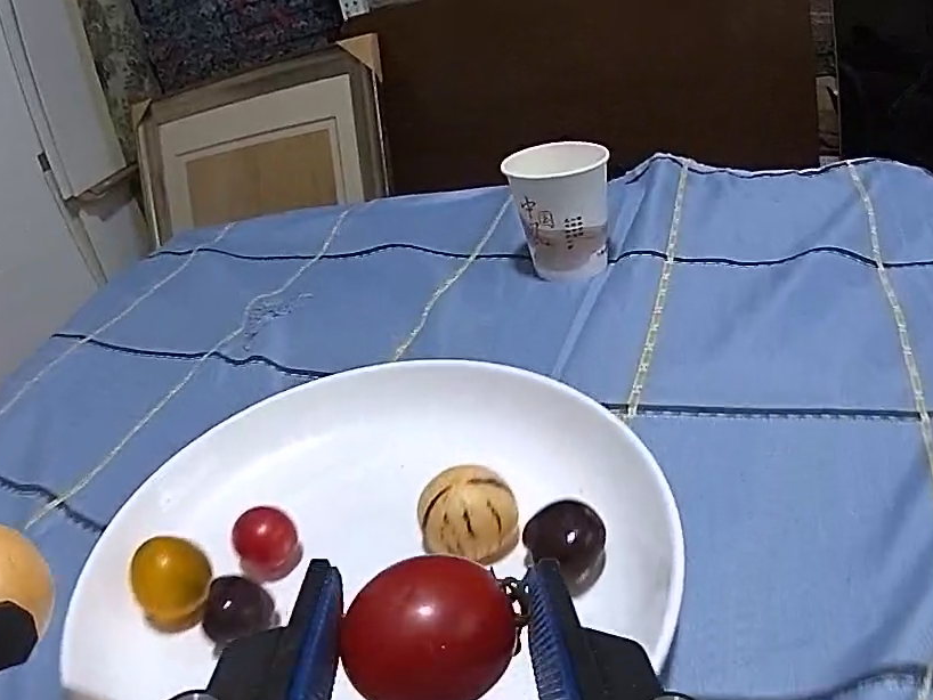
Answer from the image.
Q: Is the red tomato at pixel column 429, row 632 less likely than the paper cup to fit entirely within the robot hand?
a: yes
b: no
A: b
Q: In pixel coordinates where y counts downward from the top row, which of the paper cup or the red tomato at pixel column 429, row 632 has the smaller y value?
a: the paper cup
b: the red tomato
A: a
Q: Which is horizontally closer to the image's left edge, the small red fruit at pixel column 264, row 534 or the paper cup?
a: the small red fruit
b: the paper cup
A: a
Q: Rotating the picture 90 degrees counterclockwise, which would sit farther right, the paper cup or the red tomato at pixel column 429, row 632?
a: the paper cup
b: the red tomato
A: b
Q: Explaining to a person looking back at the camera: is the paper cup on their left or right relative to the small red fruit at pixel column 264, row 534?
a: right
b: left
A: b
Q: Would the lens need a longer focus distance for the red tomato at pixel column 429, row 632 than for the paper cup?
a: no
b: yes
A: a
